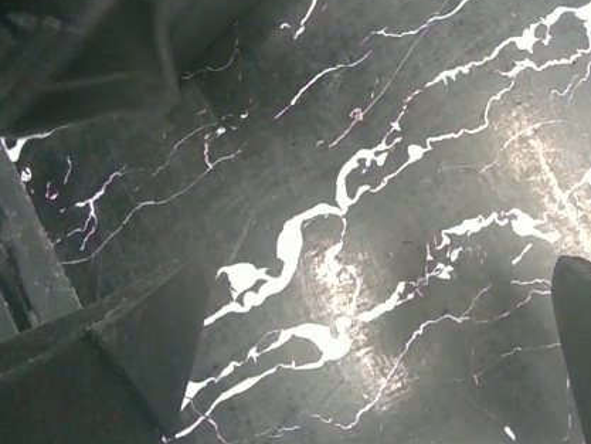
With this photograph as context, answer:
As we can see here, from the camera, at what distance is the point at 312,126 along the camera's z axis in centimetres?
28.3

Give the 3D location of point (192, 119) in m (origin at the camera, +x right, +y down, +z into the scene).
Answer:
(-0.048, -0.049, 0.302)

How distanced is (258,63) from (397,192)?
91 millimetres

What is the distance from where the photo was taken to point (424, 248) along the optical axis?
10.36 inches

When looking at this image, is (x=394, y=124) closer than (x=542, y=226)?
No

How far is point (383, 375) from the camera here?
0.873 ft

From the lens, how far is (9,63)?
18.0cm

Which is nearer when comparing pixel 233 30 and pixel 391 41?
pixel 391 41

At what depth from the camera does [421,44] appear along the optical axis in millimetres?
268

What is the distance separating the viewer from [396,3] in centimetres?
27.3

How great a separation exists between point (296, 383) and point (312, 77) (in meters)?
0.14

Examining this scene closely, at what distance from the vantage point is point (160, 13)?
197mm

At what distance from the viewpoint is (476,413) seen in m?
0.25

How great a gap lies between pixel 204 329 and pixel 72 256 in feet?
0.26

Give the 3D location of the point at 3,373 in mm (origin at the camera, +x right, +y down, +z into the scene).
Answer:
(-36, 19, 84)

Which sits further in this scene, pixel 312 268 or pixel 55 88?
pixel 312 268

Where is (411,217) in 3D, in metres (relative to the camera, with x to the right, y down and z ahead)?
(0.051, -0.002, 0.266)

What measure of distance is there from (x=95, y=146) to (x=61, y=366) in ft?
0.80

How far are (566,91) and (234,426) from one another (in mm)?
208

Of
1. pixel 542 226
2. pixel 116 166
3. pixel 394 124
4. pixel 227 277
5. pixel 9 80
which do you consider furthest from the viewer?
pixel 116 166

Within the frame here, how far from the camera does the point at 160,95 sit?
240 millimetres

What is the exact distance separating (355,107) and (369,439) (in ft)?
0.48

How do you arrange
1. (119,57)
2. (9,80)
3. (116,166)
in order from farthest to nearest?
(116,166) → (119,57) → (9,80)
